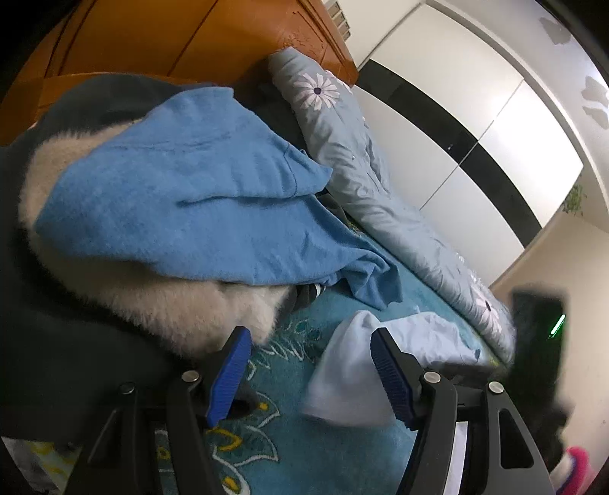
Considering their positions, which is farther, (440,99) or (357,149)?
(440,99)

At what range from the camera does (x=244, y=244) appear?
177 mm

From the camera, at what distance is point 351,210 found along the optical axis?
0.582 metres

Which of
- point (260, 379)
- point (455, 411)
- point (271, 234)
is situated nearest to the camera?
point (455, 411)

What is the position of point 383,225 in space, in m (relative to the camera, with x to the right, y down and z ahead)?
(0.202, -0.103, 0.583)

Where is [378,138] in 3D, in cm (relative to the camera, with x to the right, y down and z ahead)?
(53.8, -94.9, 150.2)

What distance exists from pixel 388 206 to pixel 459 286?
0.339 meters

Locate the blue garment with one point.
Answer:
[183, 201]

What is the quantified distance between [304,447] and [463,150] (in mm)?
1964

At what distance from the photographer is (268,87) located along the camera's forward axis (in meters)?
0.518

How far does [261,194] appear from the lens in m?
0.178

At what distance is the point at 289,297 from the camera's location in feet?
0.798

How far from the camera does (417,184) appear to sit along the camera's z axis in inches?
61.46

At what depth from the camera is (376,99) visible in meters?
1.369

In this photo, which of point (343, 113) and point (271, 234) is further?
point (343, 113)

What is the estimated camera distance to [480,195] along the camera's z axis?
1405 millimetres

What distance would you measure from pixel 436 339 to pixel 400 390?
0.424 metres

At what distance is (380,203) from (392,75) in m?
1.503
